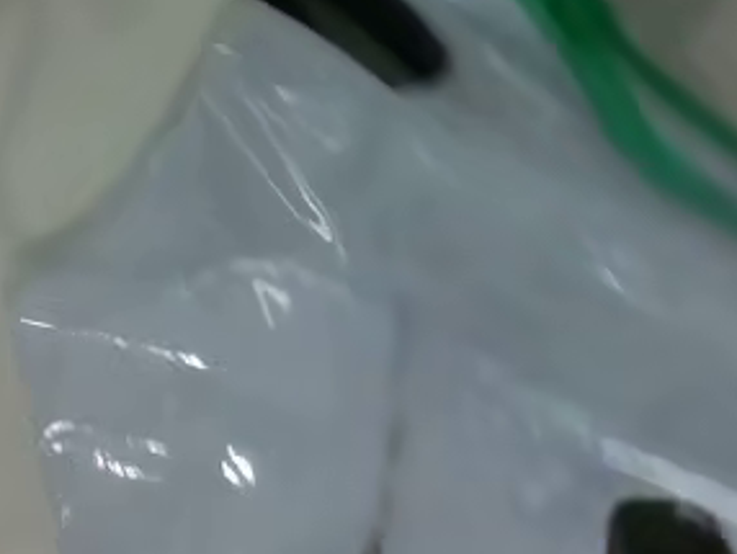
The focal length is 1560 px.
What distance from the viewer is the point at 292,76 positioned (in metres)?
0.381

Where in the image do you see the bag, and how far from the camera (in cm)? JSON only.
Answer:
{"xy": [506, 400], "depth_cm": 33.0}

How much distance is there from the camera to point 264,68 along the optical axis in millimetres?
388

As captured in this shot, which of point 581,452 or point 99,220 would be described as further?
point 99,220

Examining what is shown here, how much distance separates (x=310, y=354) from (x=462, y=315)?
0.127 ft

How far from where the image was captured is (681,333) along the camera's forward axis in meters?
0.316

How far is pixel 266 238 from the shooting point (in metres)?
0.373

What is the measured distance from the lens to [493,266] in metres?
0.341

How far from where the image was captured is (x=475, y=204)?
0.347 meters

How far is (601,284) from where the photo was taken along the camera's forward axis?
32.7 cm

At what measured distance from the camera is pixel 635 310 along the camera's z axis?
1.058 ft

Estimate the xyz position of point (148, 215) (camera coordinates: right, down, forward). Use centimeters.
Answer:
(-5.6, -1.6, 39.4)

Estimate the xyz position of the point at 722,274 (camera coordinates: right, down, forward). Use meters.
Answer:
(0.071, -0.001, 0.315)

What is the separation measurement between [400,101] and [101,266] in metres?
0.091

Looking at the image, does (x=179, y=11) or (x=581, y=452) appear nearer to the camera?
(x=581, y=452)

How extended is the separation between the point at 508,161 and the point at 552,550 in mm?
85

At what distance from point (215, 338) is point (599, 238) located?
9.7 centimetres
